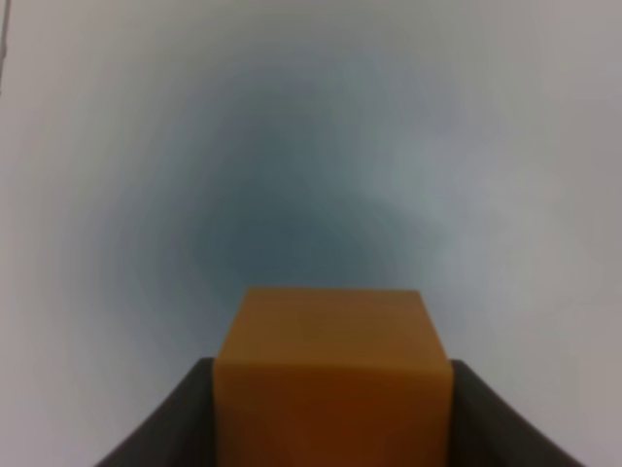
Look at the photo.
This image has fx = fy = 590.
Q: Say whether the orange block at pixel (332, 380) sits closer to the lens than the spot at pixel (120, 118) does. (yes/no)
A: yes
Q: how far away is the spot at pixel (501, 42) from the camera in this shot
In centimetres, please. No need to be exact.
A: around 25 centimetres
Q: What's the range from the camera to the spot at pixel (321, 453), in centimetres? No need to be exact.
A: around 10 centimetres
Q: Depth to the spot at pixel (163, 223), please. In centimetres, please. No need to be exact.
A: around 26 centimetres
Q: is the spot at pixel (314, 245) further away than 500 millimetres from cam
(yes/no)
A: no
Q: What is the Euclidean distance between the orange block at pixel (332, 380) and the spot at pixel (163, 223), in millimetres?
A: around 177 millimetres
